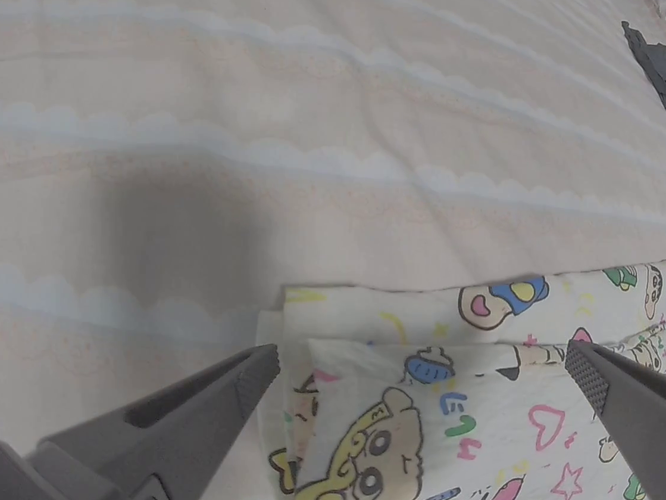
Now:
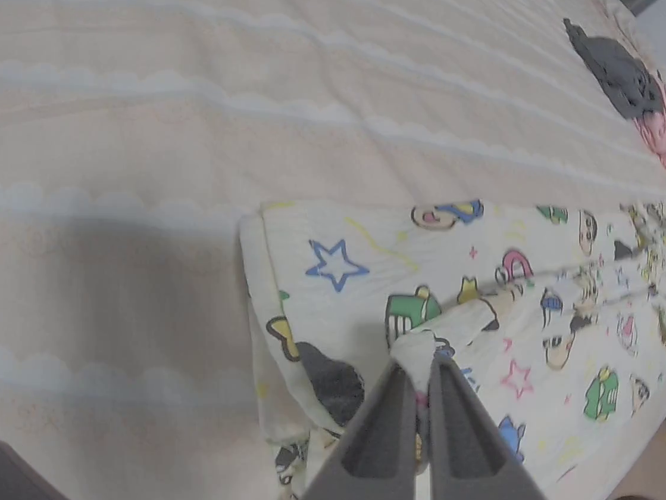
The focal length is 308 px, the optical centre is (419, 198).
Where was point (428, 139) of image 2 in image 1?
[490, 194]
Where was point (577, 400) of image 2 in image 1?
[619, 486]
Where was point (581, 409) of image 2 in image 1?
[621, 493]
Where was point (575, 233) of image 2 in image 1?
[642, 297]
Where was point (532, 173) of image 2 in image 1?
[601, 224]
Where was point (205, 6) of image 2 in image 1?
[213, 18]
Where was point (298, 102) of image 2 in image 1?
[330, 153]
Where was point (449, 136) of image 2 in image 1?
[514, 186]
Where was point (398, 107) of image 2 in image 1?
[455, 151]
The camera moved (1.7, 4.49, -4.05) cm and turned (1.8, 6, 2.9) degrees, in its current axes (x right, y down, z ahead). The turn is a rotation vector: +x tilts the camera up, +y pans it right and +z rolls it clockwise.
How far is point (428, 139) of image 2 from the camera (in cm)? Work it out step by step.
In image 1: (490, 194)
Lens distortion: small
Without the rotation = (490, 194) rotated by (-1.8, -6, -2.9) degrees = (457, 201)
Parallax in y = 201 − 139 = 62 px
Pixels from centre = 201 − 198 = 3 px
Depth = (focal length × move down − pixels from centre × move ahead) / parallax = (308 × 4.49 − 3 × (-4.05)) / 62 = (1382.92 − (-12.15)) / 62 = 1395.07 / 62 = 22.5 cm
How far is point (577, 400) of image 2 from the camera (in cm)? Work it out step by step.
In image 1: (619, 486)
Lens distortion: too large to triangulate
Depth ≈ 18.4 cm
